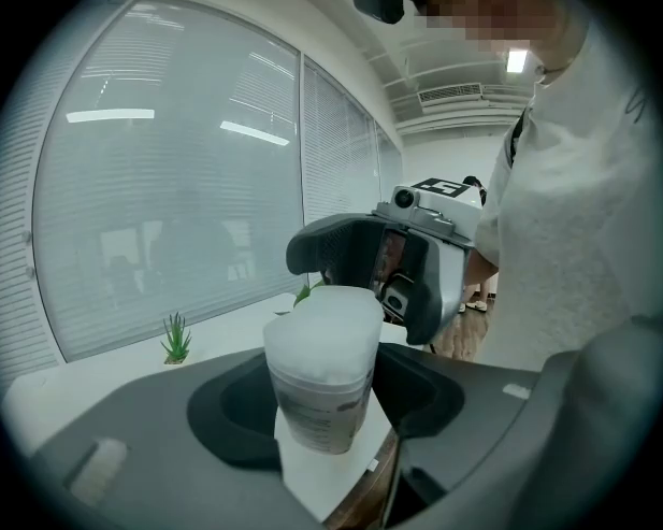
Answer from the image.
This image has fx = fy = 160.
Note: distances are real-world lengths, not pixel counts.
distance between the point at column 199, row 231 and the point at column 473, row 233 - 67 centimetres
sensor-to-point at column 361, row 217 distance - 14 centimetres
distance camera to the point at column 473, row 233 - 11 centimetres
farther object (the point at column 227, row 246 | the point at column 311, row 162) - the point at column 311, row 162
estimated depth of the point at column 199, row 231 - 46 centimetres
closest to lens, the point at column 267, row 281 or the point at column 233, row 285 - the point at column 233, row 285
dist the point at column 227, row 246 to the point at column 233, row 285 - 15 centimetres
